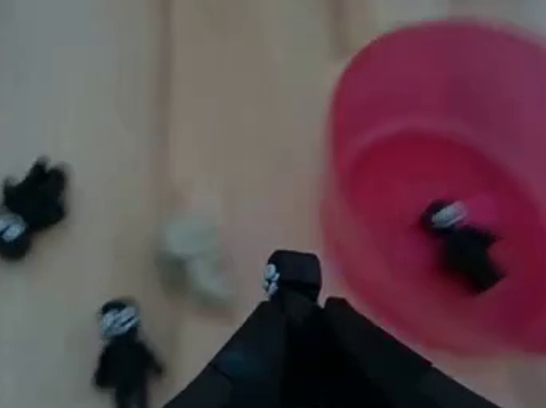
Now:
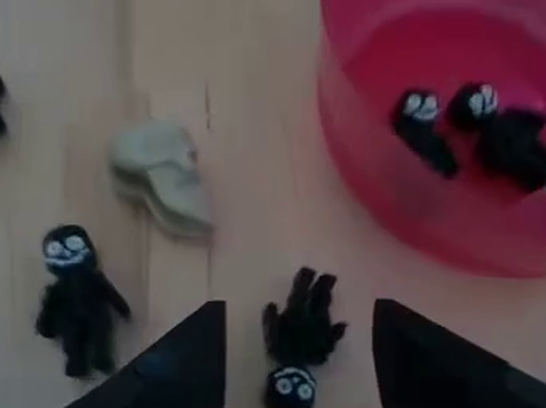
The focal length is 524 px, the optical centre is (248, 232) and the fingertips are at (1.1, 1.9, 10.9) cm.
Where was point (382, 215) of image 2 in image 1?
[365, 301]
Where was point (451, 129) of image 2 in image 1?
[421, 235]
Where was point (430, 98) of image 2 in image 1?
[406, 211]
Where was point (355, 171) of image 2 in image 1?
[346, 265]
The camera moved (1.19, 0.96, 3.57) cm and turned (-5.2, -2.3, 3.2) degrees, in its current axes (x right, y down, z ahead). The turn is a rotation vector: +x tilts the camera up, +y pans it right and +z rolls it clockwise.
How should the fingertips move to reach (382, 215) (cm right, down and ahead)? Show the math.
Match in image 1: (365, 301)
Lens distortion: small
Without the rotation = (365, 301) rotated by (5.2, 2.3, -3.2) degrees = (389, 246)
Shift in y = 246 - 215 = 31 px
Pixels from centre = 246 - 232 = 14 px
Depth = (focal length · move down - pixels from centre · move ahead) / shift = (524 · 0.96 - 14 · 3.57) / 31 = (503.04 - 49.98) / 31 = 453.06 / 31 = 14.6 cm
Right of the camera = (x - centre x) · depth / focal length = (382 - 248) · 14.6 / 524 = 3.7 cm
Down from the camera = (y - centre y) · depth / focal length = (215 - 232) · 14.6 / 524 = -0.5 cm
Offset = (right, down, depth) - fingertips = (3.7, -0.5, 14.6) - (1.1, 1.9, 10.9) = (2.6, -2.4, 3.7) cm
Between the fingers? no
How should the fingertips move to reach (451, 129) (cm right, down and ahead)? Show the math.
Match in image 1: (421, 235)
Lens distortion: small
Without the rotation = (421, 235) rotated by (5.2, 2.3, -3.2) degrees = (444, 177)
Shift in y = 177 - 129 = 48 px
Pixels from centre = 177 - 232 = -55 px
Depth = (focal length · move down - pixels from centre · move ahead) / shift = (524 · 0.96 - (-55) · 3.57) / 48 = (503.04 - (-196.35)) / 48 = 699.39 / 48 = 14.6 cm
Right of the camera = (x - centre x) · depth / focal length = (451 - 248) · 14.6 / 524 = 5.7 cm
Down from the camera = (y - centre y) · depth / focal length = (129 - 232) · 14.6 / 524 = -2.9 cm
Offset = (right, down, depth) - fingertips = (5.7, -2.9, 14.6) - (1.1, 1.9, 10.9) = (4.6, -4.8, 3.7) cm
Between the fingers? no
